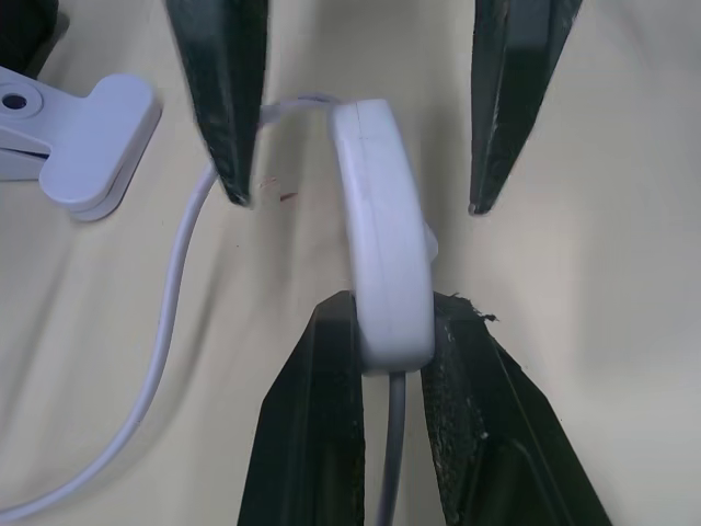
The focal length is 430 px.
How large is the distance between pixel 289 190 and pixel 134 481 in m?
0.113

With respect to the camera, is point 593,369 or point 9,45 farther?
point 9,45

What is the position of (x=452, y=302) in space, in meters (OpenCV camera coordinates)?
(0.019, 0.007, 0.079)

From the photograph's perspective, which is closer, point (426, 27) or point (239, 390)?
point (239, 390)

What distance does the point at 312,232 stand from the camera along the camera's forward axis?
0.162 meters

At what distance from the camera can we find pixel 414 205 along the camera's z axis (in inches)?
3.11

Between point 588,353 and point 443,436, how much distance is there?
7.1 centimetres

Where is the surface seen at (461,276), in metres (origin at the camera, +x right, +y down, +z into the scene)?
(0.036, 0.004, 0.141)

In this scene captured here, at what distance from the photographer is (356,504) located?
66 millimetres

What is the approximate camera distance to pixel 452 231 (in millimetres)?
150

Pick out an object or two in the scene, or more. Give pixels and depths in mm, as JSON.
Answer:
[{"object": "switch", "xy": [383, 264], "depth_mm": 76}]

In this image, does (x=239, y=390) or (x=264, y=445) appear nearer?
(x=264, y=445)

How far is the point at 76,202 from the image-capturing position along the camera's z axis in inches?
6.79

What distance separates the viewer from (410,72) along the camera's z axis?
18.8cm

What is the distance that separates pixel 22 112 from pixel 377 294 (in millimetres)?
190

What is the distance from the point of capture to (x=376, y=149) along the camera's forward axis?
0.272ft

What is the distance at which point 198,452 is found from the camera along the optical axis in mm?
132

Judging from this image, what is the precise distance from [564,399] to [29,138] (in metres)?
0.222
